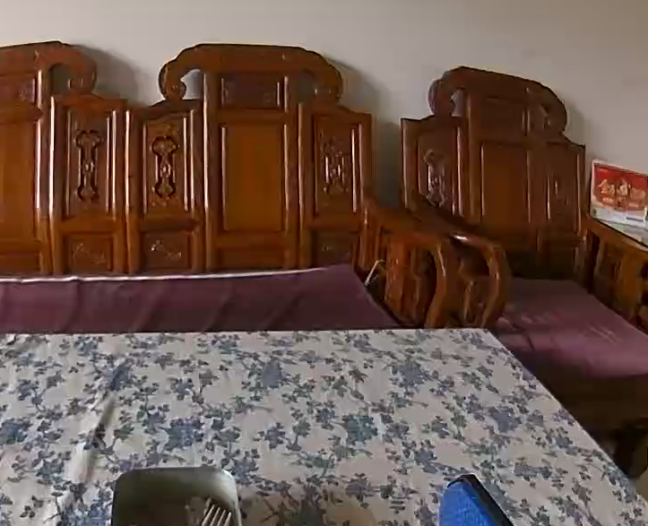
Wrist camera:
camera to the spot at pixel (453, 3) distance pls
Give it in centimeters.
160.8

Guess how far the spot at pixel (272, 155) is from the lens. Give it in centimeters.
155.3

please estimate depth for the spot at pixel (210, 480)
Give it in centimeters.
52.4

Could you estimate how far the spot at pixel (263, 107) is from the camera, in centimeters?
153.4

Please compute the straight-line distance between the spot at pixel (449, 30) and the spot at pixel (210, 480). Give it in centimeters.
156.3

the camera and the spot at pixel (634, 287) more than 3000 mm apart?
Nope.

